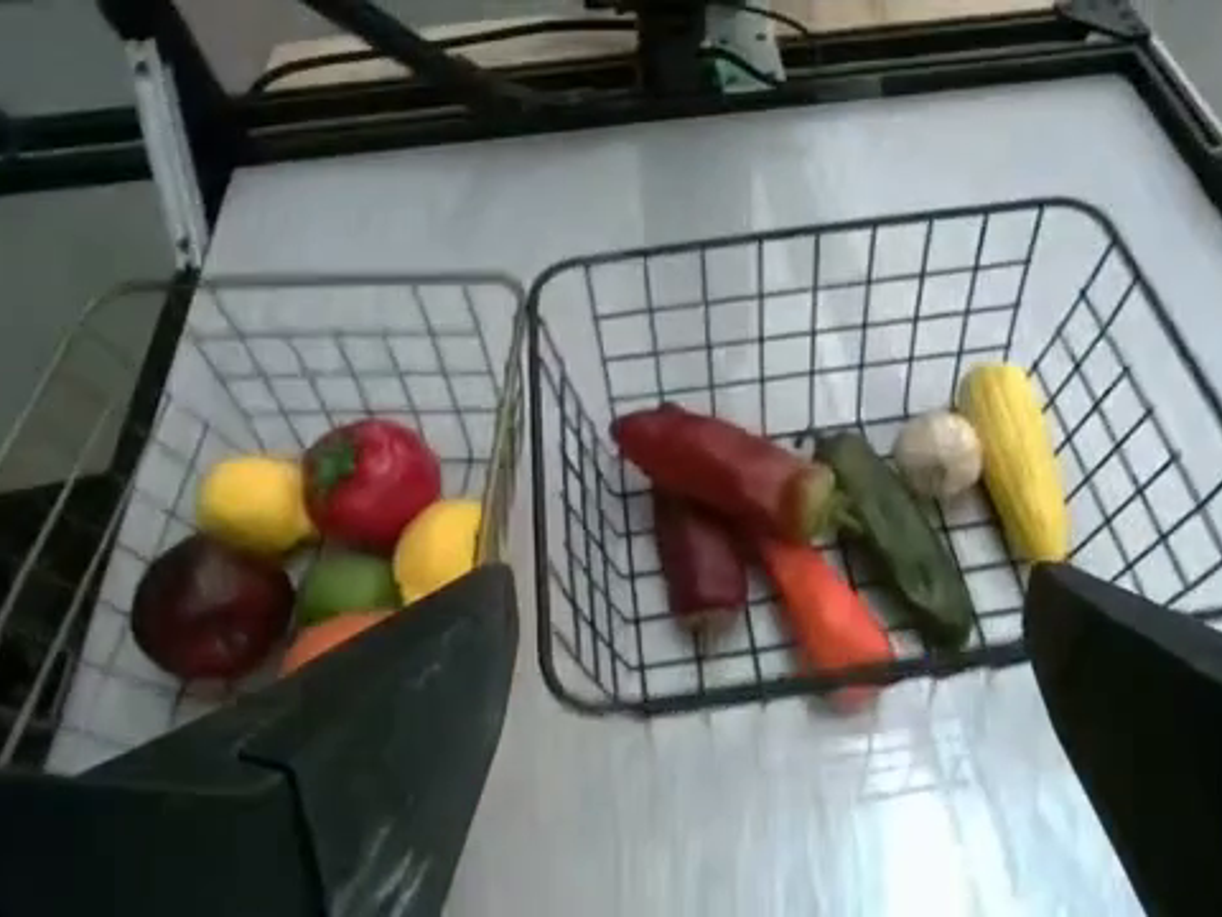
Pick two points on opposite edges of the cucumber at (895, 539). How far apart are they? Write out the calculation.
Actual span ≈ 3.2 cm
Edge pixels: (874, 555), (925, 517)
Span in the image = sqrt((925 - 874)^2 + (555 - 517)^2) = 64 px
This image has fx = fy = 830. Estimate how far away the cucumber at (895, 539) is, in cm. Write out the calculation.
Distance = focal length * actual span / span in the image = 830 * 3.2 / 64 = 41.5 cm
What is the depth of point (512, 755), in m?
0.39
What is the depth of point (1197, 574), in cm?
43.0
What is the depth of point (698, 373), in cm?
51.7
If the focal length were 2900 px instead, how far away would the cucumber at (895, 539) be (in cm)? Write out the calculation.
Distance = focal length * actual span / span in the image = 2900 * 3.2 / 64 = 145.0 cm
